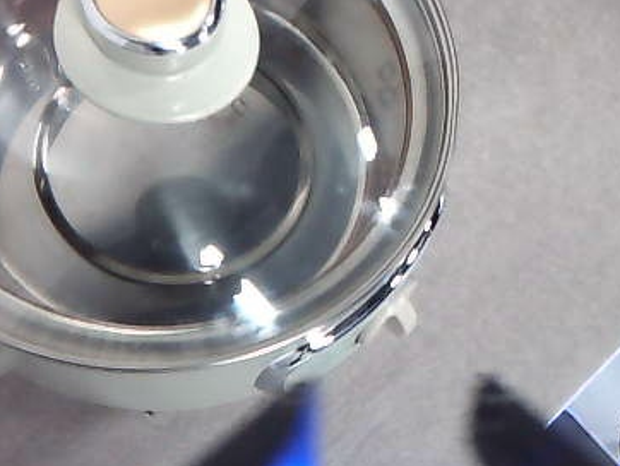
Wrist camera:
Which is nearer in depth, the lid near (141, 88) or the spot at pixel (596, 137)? The lid near (141, 88) is closer to the camera.
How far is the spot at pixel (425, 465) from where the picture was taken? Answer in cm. It's 42cm away.
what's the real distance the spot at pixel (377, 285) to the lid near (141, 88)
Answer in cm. Approximately 12cm.
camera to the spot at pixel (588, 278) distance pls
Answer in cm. Estimated at 46cm.
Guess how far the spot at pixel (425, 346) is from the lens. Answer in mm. The spot at pixel (425, 346) sits about 438mm away.
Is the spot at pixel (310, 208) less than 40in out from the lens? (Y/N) Y.
